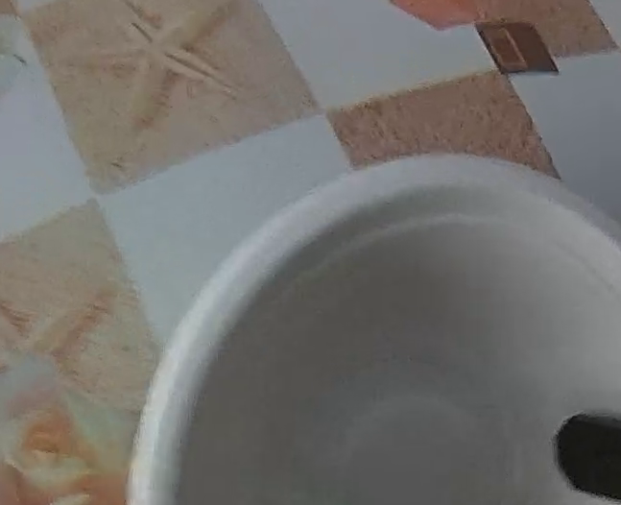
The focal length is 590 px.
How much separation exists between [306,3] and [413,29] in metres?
0.041

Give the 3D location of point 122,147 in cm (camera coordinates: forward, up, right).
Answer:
(17.9, 3.5, -5.7)

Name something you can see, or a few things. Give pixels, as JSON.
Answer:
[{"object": "white bowl", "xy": [421, 458]}]

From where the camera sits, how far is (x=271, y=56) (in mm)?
197

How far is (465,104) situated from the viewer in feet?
0.691

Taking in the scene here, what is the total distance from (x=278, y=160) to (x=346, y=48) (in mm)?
53

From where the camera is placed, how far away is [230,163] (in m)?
0.185

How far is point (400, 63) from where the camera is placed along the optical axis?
0.209 m

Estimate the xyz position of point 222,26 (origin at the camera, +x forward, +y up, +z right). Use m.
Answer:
(0.196, 0.080, -0.027)

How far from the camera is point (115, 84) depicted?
183mm

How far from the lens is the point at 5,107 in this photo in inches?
6.88

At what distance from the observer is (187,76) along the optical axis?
18.9 centimetres

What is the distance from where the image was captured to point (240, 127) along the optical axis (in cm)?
18.9
